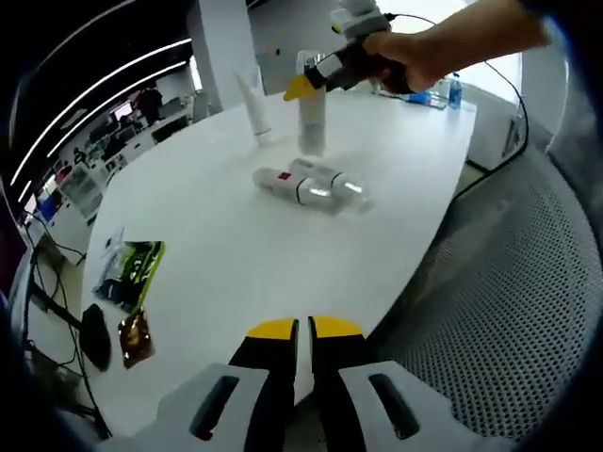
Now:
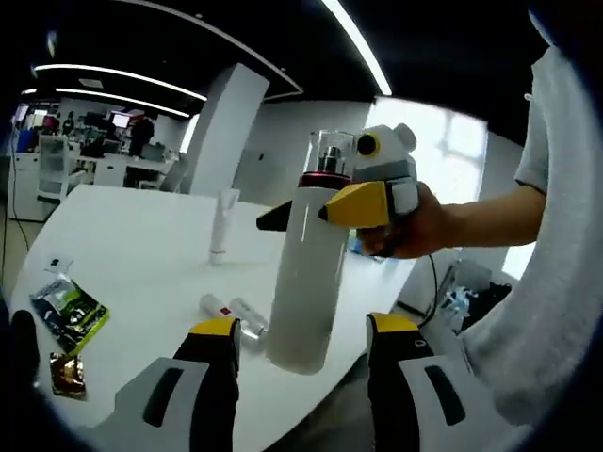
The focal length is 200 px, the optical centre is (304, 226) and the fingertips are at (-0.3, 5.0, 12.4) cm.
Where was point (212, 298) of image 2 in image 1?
[266, 169]
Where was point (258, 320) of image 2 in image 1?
[325, 173]
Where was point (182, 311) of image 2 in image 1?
[237, 197]
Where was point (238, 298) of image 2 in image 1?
[297, 159]
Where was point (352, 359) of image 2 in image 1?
[445, 207]
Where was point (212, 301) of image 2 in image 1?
[267, 173]
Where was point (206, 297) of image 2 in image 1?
[260, 171]
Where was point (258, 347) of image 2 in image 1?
[333, 203]
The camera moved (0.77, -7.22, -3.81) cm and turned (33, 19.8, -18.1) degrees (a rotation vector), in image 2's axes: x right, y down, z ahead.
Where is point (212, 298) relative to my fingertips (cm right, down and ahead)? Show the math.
In image 1: (266, 169)
Lens distortion: too large to triangulate
Depth by eye: about 28.5 cm
Right of the camera: about -15.0 cm
Down from the camera: about 11.6 cm
From the fingertips = (right, down, depth) - fingertips = (-15.0, 11.6, 28.5) - (-0.3, 5.0, 12.4) = (-14.7, 6.6, 16.1) cm
Would closing now pinch that exact spot? no
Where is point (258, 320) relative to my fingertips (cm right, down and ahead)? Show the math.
In image 1: (325, 173)
Lens distortion: too large to triangulate
Depth by eye: about 27.5 cm
Right of the camera: about -7.0 cm
Down from the camera: about 14.3 cm
From the fingertips = (right, down, depth) - fingertips = (-7.0, 14.3, 27.5) - (-0.3, 5.0, 12.4) = (-6.7, 9.3, 15.1) cm
Would closing now pinch that exact spot? no
